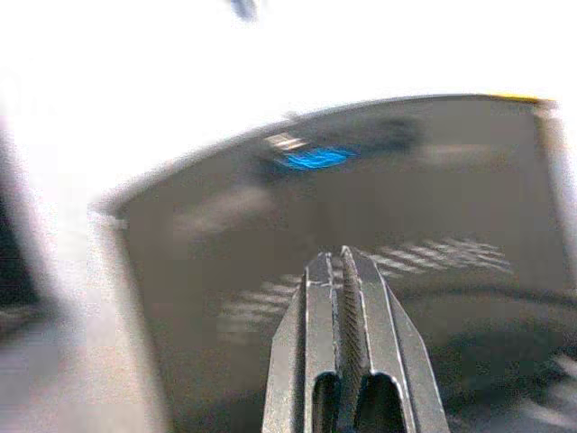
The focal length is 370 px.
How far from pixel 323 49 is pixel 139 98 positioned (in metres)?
0.24

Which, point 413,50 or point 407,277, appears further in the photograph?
point 413,50

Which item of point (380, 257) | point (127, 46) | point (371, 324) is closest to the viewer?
point (371, 324)

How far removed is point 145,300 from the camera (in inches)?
13.14

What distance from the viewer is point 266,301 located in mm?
311

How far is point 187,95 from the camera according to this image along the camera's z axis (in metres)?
0.46

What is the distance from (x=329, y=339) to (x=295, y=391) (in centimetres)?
1.3

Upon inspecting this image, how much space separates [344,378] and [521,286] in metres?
0.35

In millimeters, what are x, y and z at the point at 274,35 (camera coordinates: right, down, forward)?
(-21, -226, 459)

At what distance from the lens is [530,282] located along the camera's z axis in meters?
0.36

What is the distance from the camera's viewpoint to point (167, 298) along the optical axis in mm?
330

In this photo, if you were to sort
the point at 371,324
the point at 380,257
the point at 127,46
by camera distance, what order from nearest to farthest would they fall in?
the point at 371,324 < the point at 380,257 < the point at 127,46

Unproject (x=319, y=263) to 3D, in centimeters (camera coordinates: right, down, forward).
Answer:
(0.7, 1.3, 9.7)

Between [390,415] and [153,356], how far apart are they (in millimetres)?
313

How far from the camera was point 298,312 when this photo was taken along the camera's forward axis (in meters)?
0.09

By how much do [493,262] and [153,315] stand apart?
326mm

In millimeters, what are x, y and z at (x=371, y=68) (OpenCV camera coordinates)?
(103, -189, 470)

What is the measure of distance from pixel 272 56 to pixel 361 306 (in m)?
0.44

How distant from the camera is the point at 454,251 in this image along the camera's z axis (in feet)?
1.14

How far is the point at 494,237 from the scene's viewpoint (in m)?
0.36

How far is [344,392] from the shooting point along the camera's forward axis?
0.250 feet

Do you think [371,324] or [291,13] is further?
[291,13]
